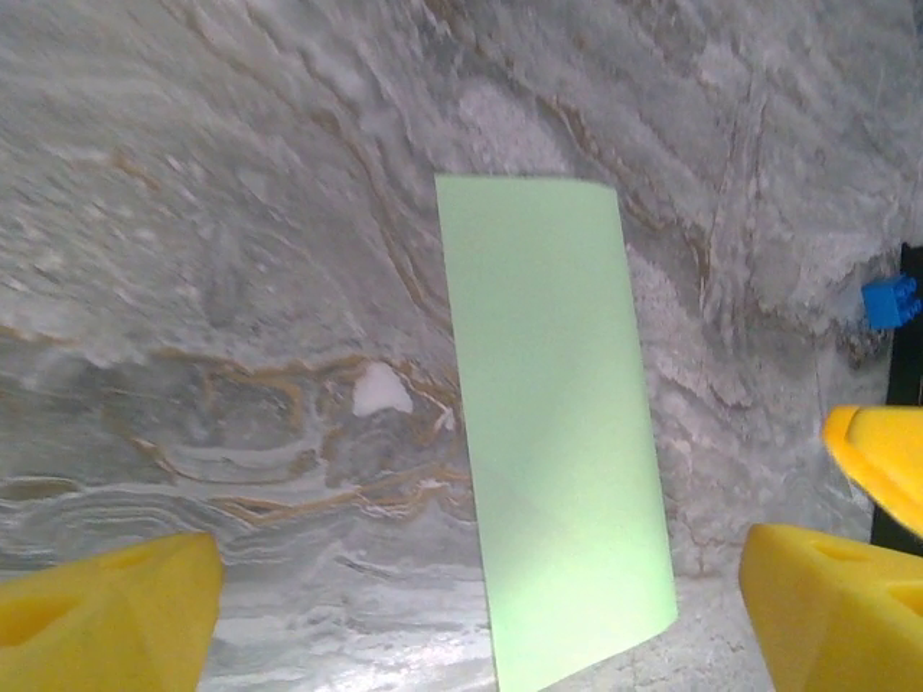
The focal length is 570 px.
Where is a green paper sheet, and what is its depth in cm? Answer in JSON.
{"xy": [568, 500], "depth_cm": 23.2}
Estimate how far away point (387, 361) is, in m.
0.191
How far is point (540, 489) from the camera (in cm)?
22.4
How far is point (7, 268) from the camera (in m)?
0.136
